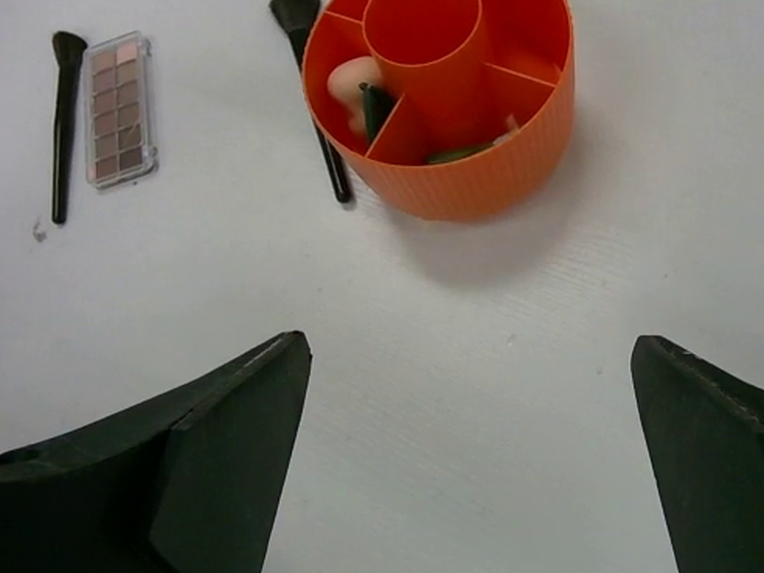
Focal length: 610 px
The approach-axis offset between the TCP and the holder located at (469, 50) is 19.0 centimeters.
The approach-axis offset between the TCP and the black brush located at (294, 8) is 36.4 centimeters.
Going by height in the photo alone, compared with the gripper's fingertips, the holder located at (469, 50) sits higher.
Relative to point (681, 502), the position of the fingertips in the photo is higher.
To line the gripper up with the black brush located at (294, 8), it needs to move 13.3 centimeters left.
